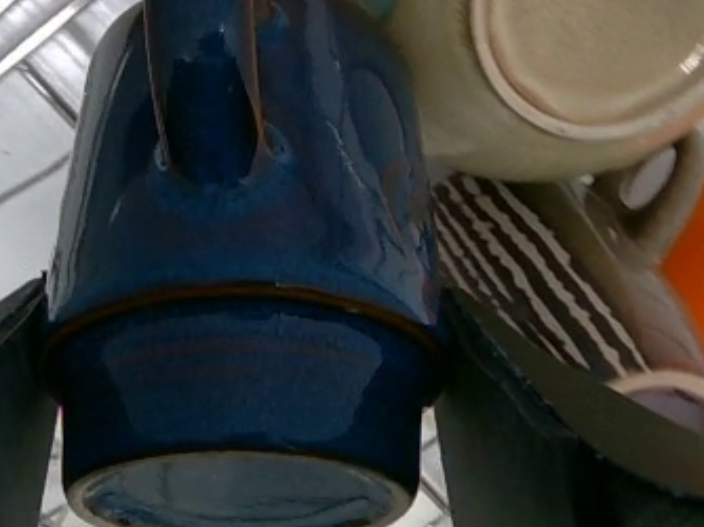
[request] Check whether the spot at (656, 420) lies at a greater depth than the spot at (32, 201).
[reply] No.
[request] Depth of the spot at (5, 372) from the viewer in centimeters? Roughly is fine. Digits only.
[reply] 11
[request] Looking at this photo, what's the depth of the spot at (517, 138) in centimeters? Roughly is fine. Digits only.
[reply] 17
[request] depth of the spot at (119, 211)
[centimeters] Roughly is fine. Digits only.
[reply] 11
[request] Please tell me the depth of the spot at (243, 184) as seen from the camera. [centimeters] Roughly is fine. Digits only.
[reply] 11
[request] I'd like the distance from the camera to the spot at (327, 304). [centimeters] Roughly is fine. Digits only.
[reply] 11
